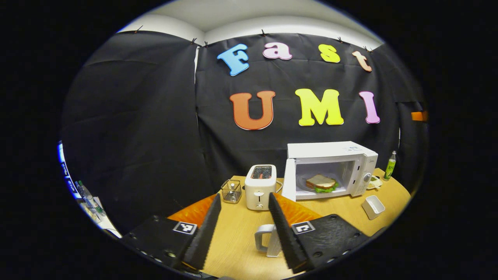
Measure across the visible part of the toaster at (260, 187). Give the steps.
Actual size ~ 10.8 cm
Endpoints: (244, 187), (276, 187)
Size in the image = 276 - 244 = 32 px
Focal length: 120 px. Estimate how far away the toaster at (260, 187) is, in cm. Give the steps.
Depth = focal length * actual size / size in the image = 120 * 10.8 / 32 = 40.5 cm
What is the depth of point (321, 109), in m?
0.696
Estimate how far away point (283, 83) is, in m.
0.719
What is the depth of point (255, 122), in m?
0.778
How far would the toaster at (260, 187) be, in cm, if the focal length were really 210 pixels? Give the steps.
Depth = focal length * actual size / size in the image = 210 * 10.8 / 32 = 70.9 cm
